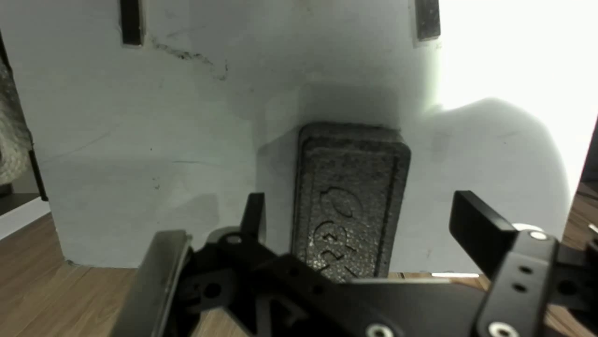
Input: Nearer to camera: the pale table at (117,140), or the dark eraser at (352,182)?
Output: the dark eraser
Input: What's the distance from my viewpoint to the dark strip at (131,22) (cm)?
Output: about 17.0 centimeters
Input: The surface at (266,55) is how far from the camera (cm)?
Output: about 16.9 centimeters
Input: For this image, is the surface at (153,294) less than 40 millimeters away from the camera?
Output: no
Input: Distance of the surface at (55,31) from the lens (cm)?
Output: about 17.4 centimeters
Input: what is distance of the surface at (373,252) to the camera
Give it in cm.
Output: about 16.1 centimeters
